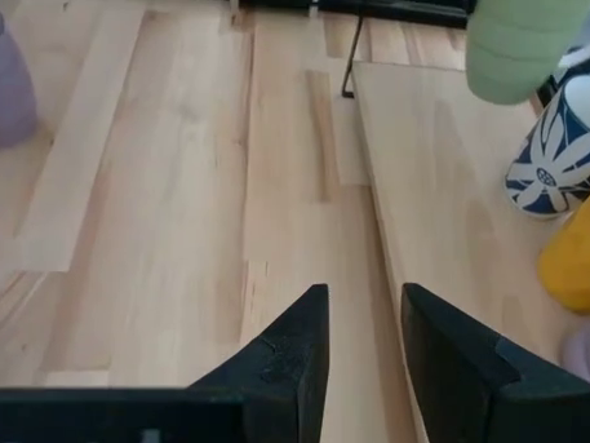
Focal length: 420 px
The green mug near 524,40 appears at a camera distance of 30 centimeters.
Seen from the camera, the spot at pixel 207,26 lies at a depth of 55 centimeters.
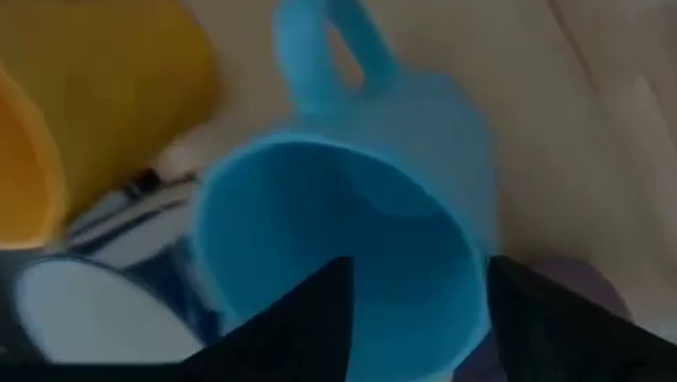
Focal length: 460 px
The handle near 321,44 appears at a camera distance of 11 centimeters.
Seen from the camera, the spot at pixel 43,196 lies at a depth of 18 centimeters.
